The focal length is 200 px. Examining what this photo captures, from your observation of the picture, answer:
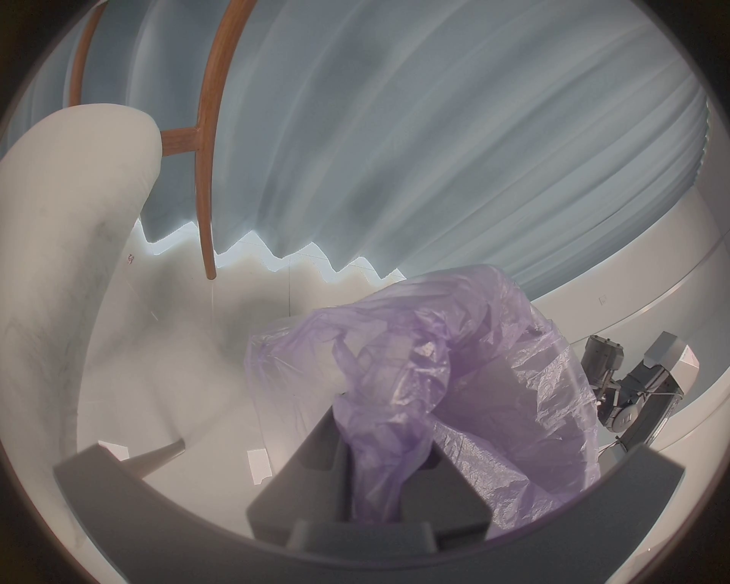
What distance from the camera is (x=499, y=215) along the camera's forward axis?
22.49 inches

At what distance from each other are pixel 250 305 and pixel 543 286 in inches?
79.09

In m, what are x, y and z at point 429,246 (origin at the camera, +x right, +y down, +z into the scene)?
(0.244, -0.174, 0.725)

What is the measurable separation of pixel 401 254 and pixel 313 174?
42.7 cm

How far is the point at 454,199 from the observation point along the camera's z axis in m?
0.511

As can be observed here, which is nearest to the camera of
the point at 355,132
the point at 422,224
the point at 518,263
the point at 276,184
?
the point at 355,132

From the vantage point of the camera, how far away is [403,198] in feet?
1.384

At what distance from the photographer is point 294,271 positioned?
60.0 centimetres

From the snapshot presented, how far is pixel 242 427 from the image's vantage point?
339 millimetres

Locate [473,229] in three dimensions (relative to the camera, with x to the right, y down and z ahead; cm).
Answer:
(38.9, -22.6, 63.4)

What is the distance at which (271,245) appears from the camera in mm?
514

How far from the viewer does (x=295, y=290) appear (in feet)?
1.889

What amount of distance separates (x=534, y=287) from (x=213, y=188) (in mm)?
1966

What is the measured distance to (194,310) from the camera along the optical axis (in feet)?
1.256

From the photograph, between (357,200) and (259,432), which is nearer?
(259,432)

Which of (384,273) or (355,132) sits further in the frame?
(384,273)

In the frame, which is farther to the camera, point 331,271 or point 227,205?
point 331,271

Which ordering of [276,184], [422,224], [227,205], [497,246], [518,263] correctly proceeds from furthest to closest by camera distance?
[518,263], [497,246], [422,224], [276,184], [227,205]

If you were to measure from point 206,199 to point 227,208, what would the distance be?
113mm

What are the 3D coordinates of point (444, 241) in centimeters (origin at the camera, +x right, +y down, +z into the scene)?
(29.6, -19.1, 69.7)

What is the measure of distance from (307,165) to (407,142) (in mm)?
219

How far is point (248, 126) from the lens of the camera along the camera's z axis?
225 mm

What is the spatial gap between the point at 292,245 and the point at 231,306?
233 mm
